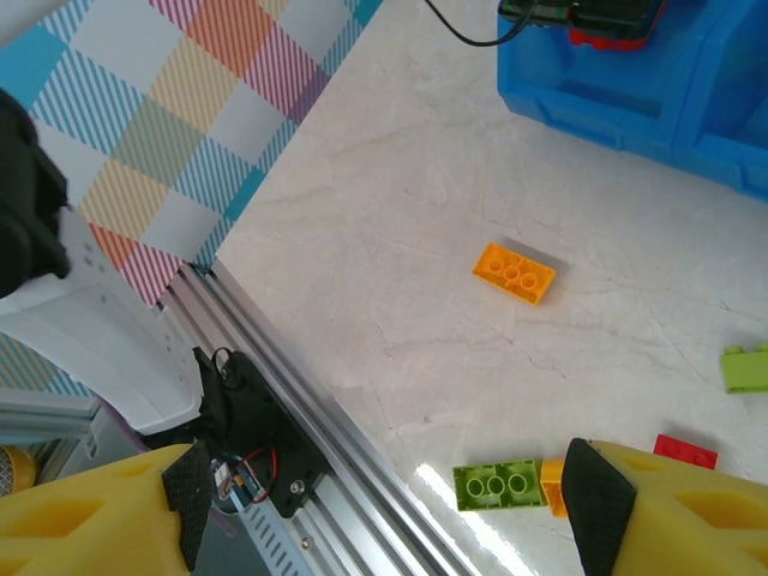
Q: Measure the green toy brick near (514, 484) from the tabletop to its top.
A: Around 24mm
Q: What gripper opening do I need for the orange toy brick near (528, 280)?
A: Around 31mm
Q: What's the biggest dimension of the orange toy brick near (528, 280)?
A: Around 62mm
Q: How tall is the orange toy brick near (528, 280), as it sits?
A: Around 22mm
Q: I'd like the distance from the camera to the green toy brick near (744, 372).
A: Around 269mm
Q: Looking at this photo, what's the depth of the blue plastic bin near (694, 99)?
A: Around 278mm
